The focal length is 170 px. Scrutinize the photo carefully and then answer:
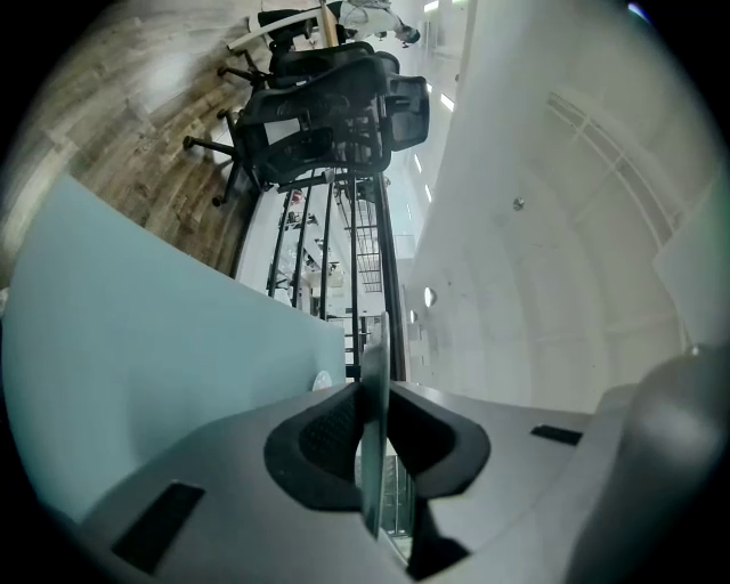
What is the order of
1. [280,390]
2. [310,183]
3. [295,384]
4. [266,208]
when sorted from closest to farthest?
[280,390] → [295,384] → [310,183] → [266,208]

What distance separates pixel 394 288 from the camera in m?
0.871

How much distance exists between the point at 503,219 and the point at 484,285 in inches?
58.26

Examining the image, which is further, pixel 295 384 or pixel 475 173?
pixel 475 173

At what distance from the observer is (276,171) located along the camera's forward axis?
64.4cm

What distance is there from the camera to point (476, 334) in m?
3.732

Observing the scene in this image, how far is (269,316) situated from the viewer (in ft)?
0.786

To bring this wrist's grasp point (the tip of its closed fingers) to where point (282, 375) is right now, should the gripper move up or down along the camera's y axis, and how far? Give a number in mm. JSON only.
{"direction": "down", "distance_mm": 76}

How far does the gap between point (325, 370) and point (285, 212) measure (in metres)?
1.175

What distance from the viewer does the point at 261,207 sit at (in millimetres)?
1018

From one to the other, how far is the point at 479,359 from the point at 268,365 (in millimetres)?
4557

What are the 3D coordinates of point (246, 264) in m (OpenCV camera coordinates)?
(-0.746, -0.204, 0.923)

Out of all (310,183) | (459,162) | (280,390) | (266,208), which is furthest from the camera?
(459,162)

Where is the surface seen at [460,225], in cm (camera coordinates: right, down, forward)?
(207.3, -162.6, 345.8)

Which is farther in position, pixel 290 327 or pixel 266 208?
pixel 266 208

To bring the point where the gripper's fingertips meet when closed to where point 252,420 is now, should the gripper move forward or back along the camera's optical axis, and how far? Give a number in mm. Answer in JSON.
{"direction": "back", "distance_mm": 55}

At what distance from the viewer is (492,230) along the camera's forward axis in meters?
2.992

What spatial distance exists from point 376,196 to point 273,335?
1139 mm

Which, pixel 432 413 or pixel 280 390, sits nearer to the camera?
pixel 432 413

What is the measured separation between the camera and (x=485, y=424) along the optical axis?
0.164 feet

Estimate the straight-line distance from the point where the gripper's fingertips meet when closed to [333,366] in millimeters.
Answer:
465

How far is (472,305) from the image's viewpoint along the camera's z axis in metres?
3.859

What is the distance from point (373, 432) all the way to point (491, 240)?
4.145 metres

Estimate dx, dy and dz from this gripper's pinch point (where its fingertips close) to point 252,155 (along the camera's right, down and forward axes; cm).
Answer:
(-52.0, -68.1, 43.9)

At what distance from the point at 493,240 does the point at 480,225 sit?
436 mm

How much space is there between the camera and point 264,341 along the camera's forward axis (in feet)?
0.719

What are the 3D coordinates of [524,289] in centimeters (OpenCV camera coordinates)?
(275.0, -14.2, 243.3)
